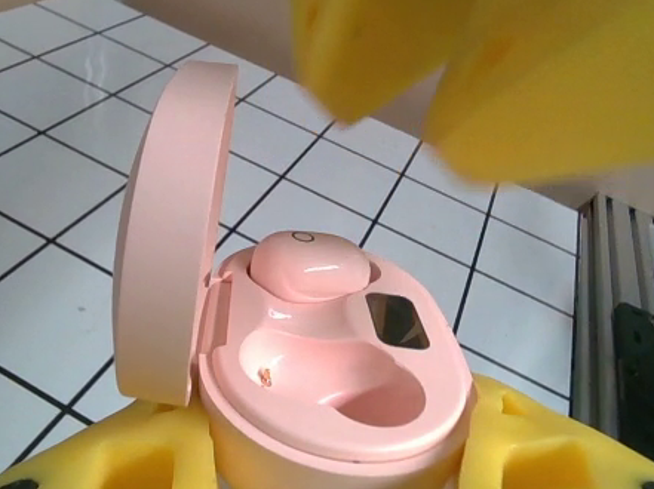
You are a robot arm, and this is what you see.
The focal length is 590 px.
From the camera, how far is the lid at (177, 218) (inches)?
Approx. 2.7 in.
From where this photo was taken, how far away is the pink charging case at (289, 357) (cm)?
Approx. 8.5 cm.
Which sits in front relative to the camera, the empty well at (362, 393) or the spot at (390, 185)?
The empty well at (362, 393).
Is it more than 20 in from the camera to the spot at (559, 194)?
Yes.
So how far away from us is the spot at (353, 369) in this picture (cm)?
Approx. 8.6 cm.
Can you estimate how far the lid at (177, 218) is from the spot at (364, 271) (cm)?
Approx. 4.0 cm.
